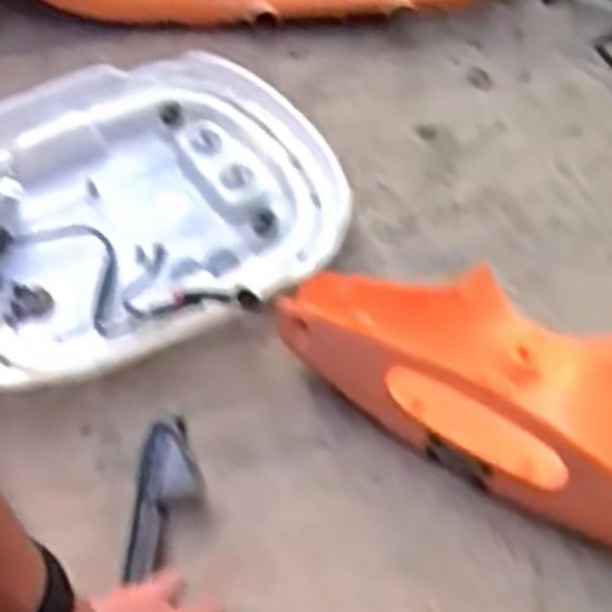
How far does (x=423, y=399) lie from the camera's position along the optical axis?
71.3cm

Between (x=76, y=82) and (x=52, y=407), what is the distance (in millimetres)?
271

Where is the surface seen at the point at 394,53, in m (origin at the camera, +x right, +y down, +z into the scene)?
(0.078, -0.221, 0.968)

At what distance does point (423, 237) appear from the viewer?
87.4 centimetres

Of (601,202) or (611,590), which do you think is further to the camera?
(601,202)

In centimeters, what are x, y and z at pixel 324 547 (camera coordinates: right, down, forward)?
(1.1, 15.6, 73.1)

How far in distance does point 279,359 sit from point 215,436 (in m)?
0.072

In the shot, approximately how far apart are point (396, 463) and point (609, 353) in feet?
0.579

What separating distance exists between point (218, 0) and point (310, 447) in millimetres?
413

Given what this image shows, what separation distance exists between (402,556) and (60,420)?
24.8 centimetres

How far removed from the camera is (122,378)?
0.789 metres

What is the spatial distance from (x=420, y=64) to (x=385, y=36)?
4.1 cm

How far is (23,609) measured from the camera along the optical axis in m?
0.479

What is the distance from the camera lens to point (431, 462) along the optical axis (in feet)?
2.498

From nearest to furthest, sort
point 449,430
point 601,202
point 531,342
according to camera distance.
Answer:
point 449,430, point 531,342, point 601,202

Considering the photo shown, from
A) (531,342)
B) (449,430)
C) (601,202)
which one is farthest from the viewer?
(601,202)

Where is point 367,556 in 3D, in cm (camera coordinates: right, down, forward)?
(3.9, 16.1, 72.9)

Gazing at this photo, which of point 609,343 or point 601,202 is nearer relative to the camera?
point 609,343

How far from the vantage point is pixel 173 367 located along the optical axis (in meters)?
0.791

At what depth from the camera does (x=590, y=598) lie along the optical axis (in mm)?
729

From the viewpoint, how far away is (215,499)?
748 mm

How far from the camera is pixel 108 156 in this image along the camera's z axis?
871mm

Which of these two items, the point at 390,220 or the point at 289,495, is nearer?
the point at 289,495
